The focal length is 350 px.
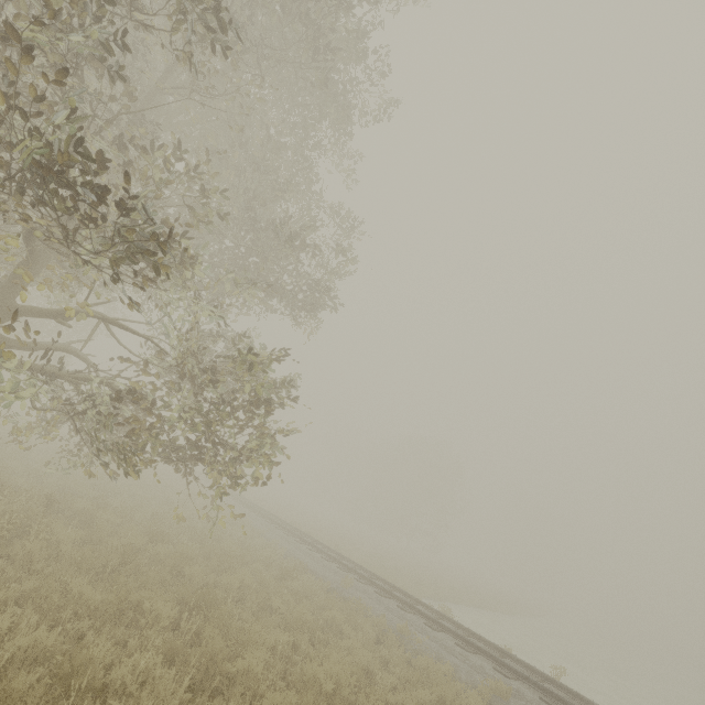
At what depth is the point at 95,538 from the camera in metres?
8.52

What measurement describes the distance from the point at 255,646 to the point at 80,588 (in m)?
3.06

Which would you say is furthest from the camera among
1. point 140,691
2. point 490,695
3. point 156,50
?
point 156,50

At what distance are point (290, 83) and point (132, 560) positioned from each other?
13060mm

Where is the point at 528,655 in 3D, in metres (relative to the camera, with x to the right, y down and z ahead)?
(8.98, 15.51, 18.02)

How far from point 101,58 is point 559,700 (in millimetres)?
15143

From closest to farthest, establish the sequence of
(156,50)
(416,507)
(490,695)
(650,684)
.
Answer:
(490,695)
(156,50)
(650,684)
(416,507)

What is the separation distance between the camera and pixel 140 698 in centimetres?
426

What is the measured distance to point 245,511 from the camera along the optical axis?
22.4 m

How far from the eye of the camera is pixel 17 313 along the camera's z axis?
376 cm

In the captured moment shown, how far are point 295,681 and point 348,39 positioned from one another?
14.1 metres

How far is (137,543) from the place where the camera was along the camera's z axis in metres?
8.98

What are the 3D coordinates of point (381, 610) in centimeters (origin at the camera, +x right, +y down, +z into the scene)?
(98, 863, 1178)

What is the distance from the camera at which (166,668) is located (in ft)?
16.0

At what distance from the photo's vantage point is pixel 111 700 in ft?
14.2

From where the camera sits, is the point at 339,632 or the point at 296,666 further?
the point at 339,632

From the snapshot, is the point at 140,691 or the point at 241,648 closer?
the point at 140,691

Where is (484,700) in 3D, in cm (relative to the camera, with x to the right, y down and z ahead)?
(296, 781, 792)

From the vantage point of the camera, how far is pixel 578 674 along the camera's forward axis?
18.9 m

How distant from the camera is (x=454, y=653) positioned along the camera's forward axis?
32.8ft

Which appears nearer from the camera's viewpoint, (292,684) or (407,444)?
(292,684)
